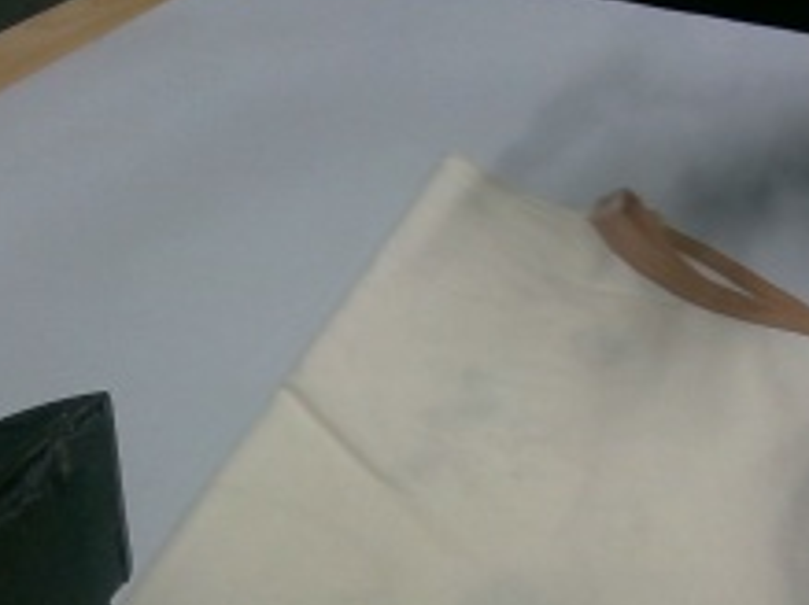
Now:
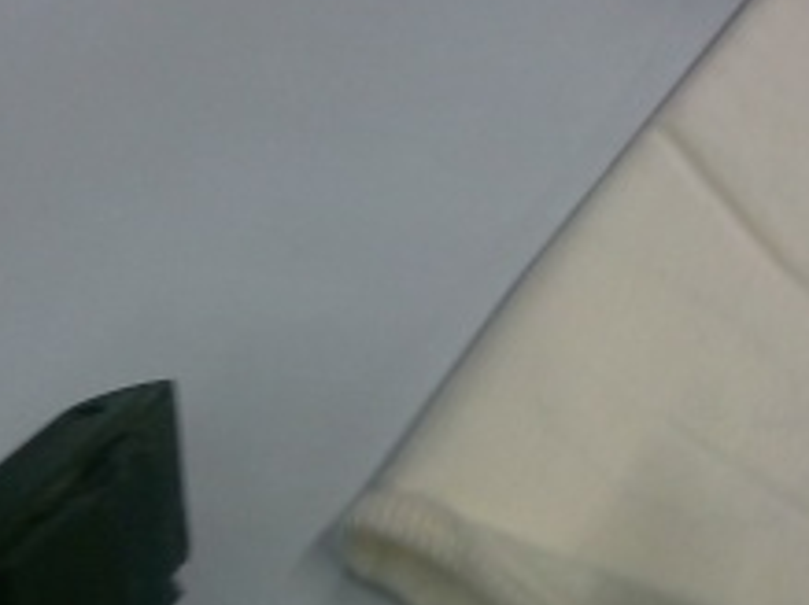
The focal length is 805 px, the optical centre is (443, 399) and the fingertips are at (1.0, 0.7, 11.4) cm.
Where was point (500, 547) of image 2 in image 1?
out of view
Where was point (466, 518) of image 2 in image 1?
out of view
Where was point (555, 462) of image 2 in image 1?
out of view
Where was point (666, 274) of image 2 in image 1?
[280, 502]
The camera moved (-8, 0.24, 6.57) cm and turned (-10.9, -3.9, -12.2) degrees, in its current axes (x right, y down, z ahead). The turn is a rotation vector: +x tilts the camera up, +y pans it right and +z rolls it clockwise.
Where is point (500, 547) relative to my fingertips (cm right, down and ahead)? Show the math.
Same point in image 1: out of view, so can't triangulate
Depth ≈ 13.7 cm
Right of the camera = (x - centre x) * depth / focal length = (500 - 443) * 13.7 / 805 = 1.0 cm
Down from the camera = (y - centre y) * depth / focal length = (547 - 399) * 13.7 / 805 = 2.5 cm
From the fingertips = (right, down, depth) - fingertips = (1.0, 2.5, 13.7) - (1.0, 0.7, 11.4) = (0.0, 1.8, 2.3) cm
If I closed now, would that point be between the fingertips? no
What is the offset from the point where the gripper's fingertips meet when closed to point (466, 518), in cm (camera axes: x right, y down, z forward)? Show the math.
Same point in image 1: out of view, so can't triangulate
Depth ≈ 13.9 cm
Right of the camera = (x - centre x) * depth / focal length = (466 - 443) * 13.9 / 805 = 0.4 cm
Down from the camera = (y - centre y) * depth / focal length = (518 - 399) * 13.9 / 805 = 2.1 cm
From the fingertips = (right, down, depth) - fingertips = (0.4, 2.1, 13.9) - (1.0, 0.7, 11.4) = (-0.6, 1.4, 2.5) cm
If I closed now, would that point be between the fingertips? no
